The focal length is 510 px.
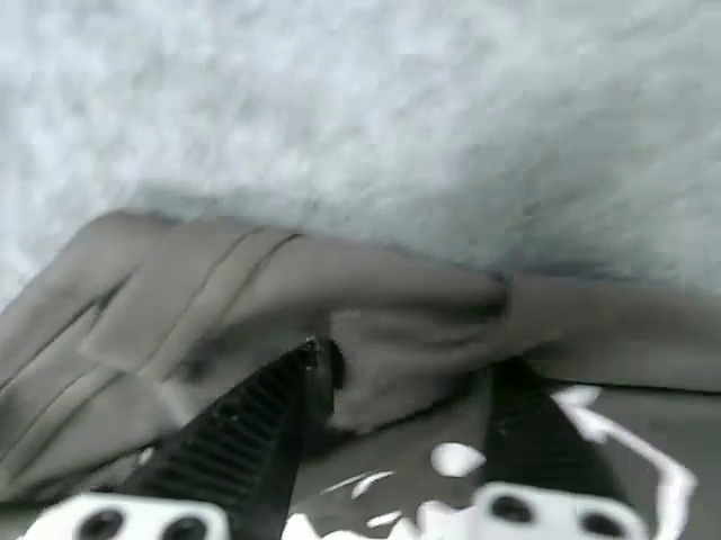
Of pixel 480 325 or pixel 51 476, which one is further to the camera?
pixel 51 476

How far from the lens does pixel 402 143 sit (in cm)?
10.1

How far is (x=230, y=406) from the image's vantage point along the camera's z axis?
101 mm

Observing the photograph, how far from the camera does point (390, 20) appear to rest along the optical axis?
0.089 metres

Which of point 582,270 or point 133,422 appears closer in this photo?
point 582,270

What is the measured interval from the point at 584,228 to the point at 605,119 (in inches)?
0.90

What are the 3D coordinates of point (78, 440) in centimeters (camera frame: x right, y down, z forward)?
(-7.8, 5.1, 14.9)

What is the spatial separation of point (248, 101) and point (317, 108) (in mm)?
14

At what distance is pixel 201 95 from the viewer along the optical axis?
100 mm

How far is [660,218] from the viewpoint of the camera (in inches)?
4.05

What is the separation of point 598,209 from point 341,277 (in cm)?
5.5

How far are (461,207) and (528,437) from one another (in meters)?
0.046

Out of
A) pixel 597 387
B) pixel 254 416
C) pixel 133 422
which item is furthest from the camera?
pixel 133 422

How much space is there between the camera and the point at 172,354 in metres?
0.126

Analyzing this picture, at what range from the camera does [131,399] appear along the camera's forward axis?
14.3 cm

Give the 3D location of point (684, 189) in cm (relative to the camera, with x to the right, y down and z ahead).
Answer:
(6.5, -1.5, 9.9)

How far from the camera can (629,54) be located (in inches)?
3.42

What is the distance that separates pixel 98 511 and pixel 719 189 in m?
0.120

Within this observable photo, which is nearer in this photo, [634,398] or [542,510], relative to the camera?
[542,510]

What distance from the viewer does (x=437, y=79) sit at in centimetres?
9.3

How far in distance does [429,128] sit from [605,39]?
32 mm

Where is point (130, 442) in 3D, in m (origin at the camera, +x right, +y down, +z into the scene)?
(-0.063, 0.052, 0.150)

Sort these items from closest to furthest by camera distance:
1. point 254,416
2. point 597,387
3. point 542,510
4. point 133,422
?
point 542,510 → point 254,416 → point 597,387 → point 133,422
